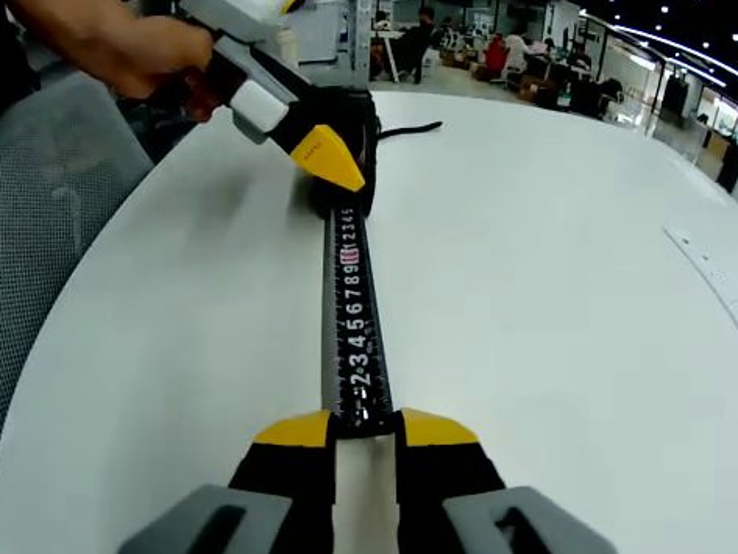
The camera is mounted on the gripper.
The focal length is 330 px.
To fit around the black numbered blade near x=356, y=384, the fingers should spread 0.026 meters.
